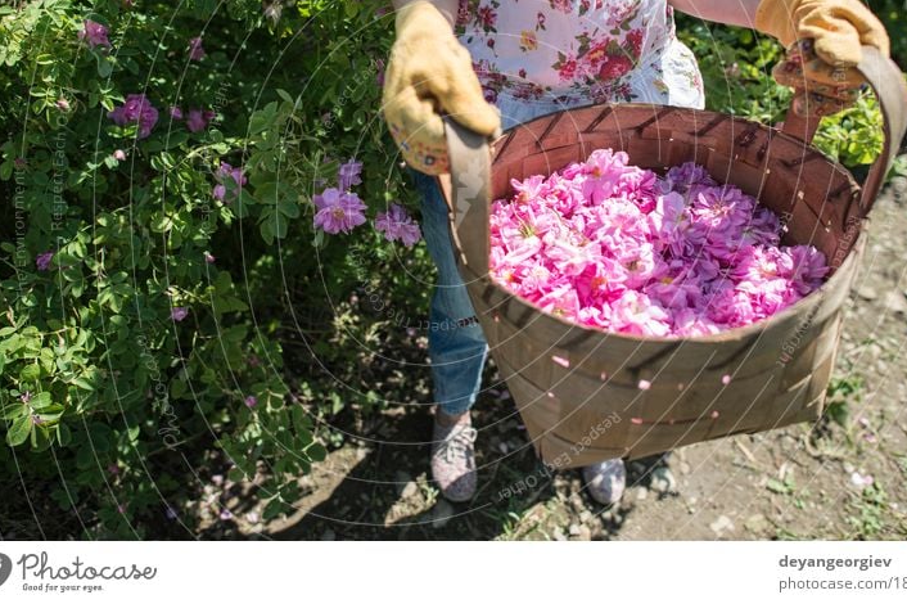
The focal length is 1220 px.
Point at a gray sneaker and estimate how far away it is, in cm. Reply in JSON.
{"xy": [455, 459], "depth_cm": 189.4}
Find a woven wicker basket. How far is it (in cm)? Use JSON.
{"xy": [672, 372], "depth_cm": 114.6}
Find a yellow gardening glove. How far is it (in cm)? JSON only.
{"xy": [431, 88], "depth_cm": 117.3}
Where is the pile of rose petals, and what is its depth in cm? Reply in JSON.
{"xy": [646, 249], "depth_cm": 132.9}
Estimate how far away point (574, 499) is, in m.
1.902
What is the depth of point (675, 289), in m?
1.292
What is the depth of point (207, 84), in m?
1.666
